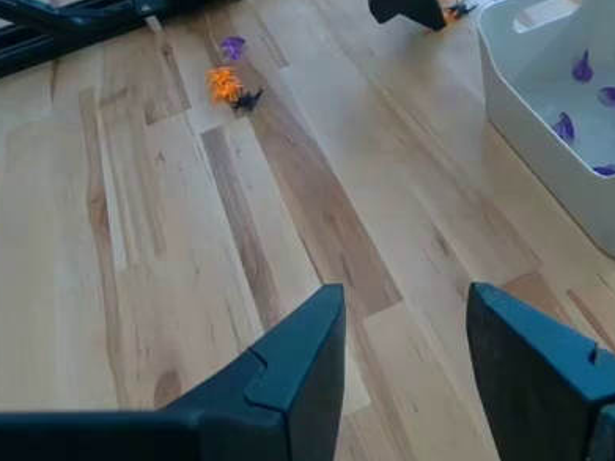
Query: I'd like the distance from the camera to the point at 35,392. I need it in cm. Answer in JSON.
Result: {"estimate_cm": 34.3}
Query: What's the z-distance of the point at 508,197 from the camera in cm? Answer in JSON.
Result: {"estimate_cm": 34.2}
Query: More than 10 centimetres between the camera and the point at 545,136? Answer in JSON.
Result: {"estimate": true}
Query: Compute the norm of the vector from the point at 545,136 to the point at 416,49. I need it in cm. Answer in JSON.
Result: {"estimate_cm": 19.9}
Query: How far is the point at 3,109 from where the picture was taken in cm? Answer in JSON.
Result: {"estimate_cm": 55.1}
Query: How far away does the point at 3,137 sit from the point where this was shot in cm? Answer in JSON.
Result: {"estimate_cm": 52.0}
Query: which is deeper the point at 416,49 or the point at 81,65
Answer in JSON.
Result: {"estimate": "point at 81,65"}
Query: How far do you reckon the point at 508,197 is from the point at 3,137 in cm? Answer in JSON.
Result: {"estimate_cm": 47.0}
